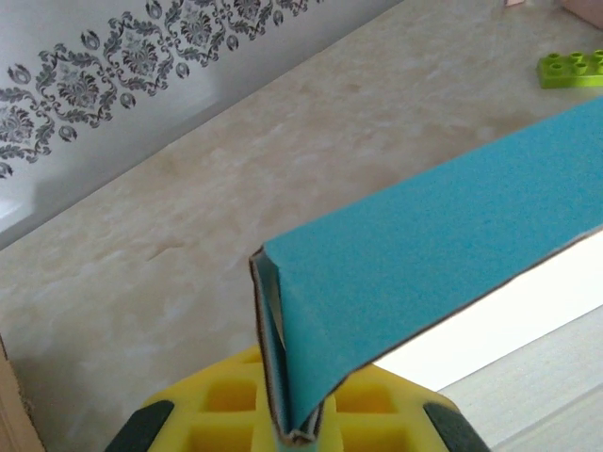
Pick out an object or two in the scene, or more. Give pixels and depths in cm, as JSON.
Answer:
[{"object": "green brick", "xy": [571, 67], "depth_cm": 29.6}]

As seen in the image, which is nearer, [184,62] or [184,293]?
[184,293]

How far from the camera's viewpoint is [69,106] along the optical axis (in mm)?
314

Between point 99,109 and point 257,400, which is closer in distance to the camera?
point 257,400

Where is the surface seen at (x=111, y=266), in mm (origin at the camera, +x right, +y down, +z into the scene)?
(-136, 28, 273)

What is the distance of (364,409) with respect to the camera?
73 mm

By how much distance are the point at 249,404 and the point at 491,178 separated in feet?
0.211

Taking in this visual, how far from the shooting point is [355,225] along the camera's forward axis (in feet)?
0.221

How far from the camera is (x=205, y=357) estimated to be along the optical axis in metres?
0.214

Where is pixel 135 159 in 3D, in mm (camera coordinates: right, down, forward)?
(-158, -69, 364)

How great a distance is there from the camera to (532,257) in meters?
0.058

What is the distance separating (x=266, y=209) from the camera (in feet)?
0.910

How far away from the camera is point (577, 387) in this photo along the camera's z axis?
16.8cm

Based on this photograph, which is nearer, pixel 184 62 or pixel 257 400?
pixel 257 400

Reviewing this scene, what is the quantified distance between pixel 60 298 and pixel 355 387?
0.264m

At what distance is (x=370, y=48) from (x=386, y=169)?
7.37 inches

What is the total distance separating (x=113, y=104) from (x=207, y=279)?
20.1cm

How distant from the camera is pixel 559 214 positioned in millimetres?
63
